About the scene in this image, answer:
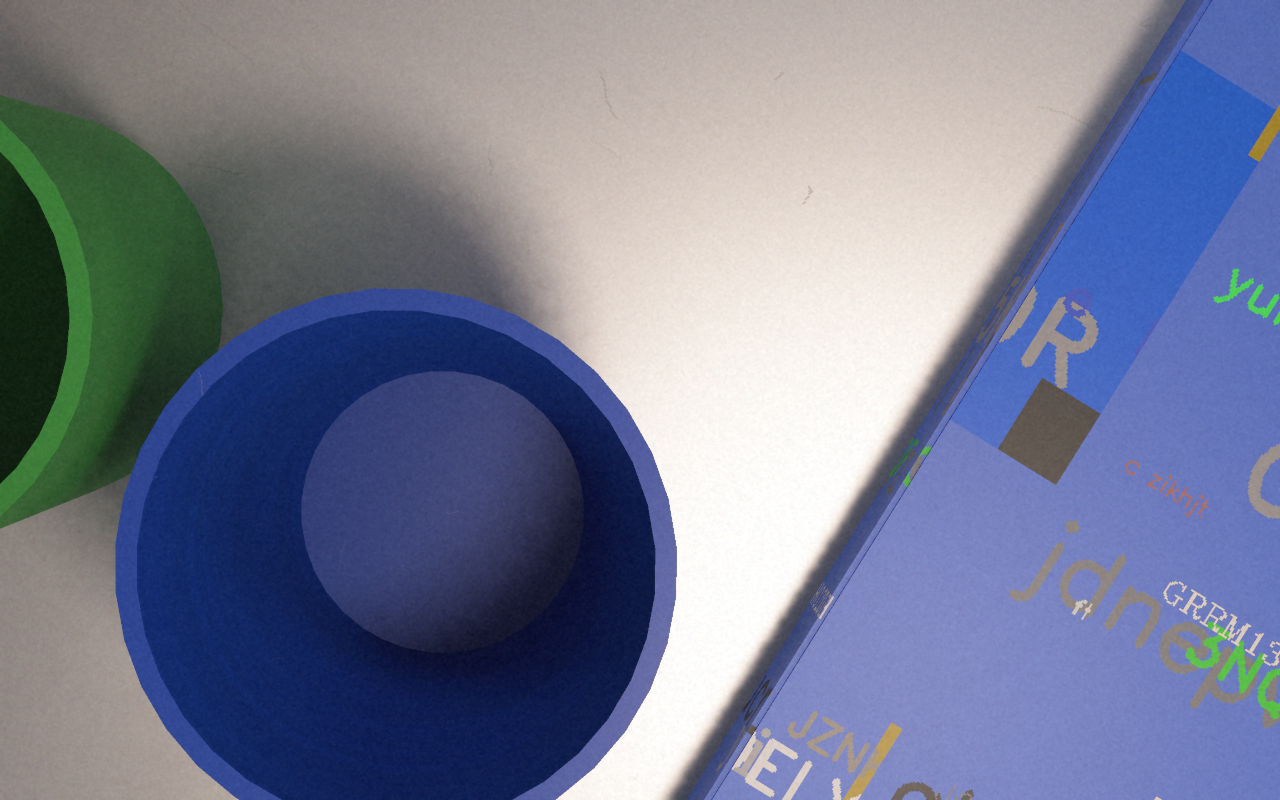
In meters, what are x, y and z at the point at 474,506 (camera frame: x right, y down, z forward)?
(-0.028, 0.018, 0.425)

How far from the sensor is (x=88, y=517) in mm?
429

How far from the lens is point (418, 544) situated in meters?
0.425

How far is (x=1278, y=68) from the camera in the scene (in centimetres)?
40.5

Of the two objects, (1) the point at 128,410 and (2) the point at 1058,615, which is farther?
(2) the point at 1058,615

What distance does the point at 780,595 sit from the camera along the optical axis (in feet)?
1.410

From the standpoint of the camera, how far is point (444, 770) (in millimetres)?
366

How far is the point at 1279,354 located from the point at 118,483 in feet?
0.649

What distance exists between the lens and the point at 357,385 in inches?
16.21

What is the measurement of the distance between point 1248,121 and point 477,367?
13.3cm

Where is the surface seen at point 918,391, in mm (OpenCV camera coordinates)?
(48, -1, 428)

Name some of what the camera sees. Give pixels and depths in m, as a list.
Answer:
- cup [396,557]: 0.425 m

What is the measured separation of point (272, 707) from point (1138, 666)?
14.3 cm

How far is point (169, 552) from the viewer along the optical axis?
14.02 inches

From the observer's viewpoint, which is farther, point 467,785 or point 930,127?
point 930,127

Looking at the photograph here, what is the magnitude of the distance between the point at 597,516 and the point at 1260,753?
11.7 centimetres

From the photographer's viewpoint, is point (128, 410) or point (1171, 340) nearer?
point (128, 410)

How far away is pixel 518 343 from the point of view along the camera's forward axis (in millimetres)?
343
